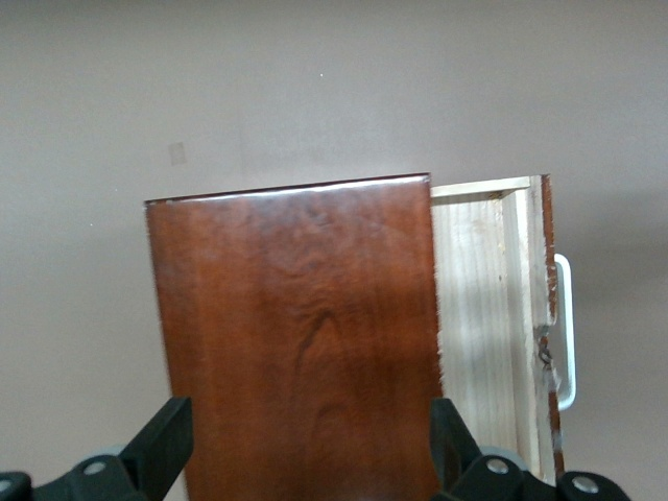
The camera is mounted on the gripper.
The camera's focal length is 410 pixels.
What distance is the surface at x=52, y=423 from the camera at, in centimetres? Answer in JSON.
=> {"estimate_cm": 62.0}
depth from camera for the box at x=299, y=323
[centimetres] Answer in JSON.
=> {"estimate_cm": 36.7}
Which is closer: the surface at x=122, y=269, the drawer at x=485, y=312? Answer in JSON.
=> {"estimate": "drawer at x=485, y=312"}
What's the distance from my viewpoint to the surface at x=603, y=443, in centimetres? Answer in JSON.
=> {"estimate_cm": 57.4}
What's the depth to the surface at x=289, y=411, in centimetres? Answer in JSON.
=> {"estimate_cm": 37.9}
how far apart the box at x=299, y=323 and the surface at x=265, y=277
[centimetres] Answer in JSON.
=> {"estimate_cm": 5.1}
